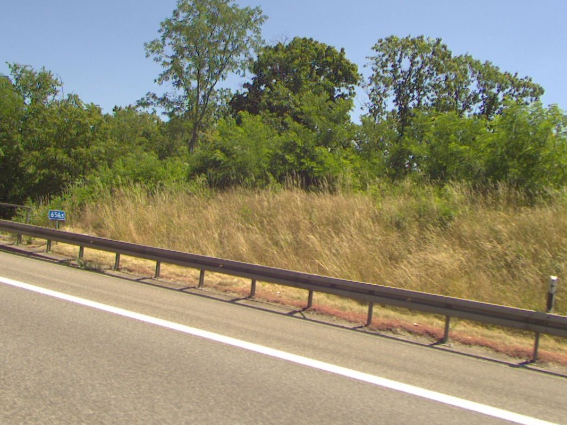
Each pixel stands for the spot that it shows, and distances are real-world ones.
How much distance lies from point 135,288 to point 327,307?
398cm

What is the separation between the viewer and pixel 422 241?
12.9 m

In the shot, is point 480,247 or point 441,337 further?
point 480,247

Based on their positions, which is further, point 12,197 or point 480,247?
point 12,197

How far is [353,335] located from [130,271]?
20.7 feet

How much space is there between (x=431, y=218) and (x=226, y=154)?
9262mm

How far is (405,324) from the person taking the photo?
9.54m

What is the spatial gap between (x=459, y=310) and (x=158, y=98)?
2468 cm

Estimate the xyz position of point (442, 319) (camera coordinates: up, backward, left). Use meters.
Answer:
(-2.01, -10.41, -3.11)

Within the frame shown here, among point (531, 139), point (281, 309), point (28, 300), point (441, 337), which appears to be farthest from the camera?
point (531, 139)

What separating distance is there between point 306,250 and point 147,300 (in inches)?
193

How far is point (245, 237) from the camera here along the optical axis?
13957 mm

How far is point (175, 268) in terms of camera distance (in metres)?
13.2

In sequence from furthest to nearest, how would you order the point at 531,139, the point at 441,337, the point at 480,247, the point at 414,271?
the point at 531,139
the point at 480,247
the point at 414,271
the point at 441,337

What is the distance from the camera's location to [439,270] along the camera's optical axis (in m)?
11.4

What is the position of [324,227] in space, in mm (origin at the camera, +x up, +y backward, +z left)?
(-392, -14017, -1087)

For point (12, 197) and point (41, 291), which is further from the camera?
point (12, 197)

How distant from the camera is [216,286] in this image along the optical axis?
11.7 metres

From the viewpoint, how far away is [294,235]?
1417cm

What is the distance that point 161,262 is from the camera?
11745mm

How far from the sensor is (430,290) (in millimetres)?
10893

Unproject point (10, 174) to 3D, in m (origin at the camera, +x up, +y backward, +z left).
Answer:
(2.46, -34.49, 18.35)

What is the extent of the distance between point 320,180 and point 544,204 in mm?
6424
